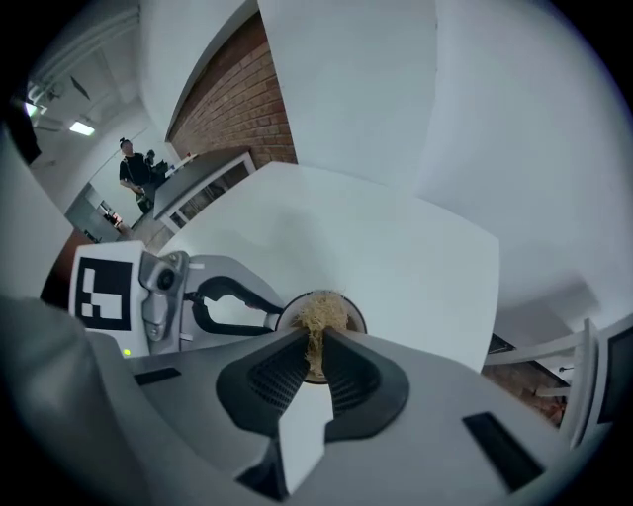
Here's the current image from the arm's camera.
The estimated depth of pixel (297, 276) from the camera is 26.9 cm.
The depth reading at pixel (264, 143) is 76.6 cm.
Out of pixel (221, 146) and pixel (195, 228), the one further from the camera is pixel (221, 146).
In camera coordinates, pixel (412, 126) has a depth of 20.7 cm.
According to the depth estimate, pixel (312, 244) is 30.1 cm from the camera.
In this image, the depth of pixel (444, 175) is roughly 28.0 cm.
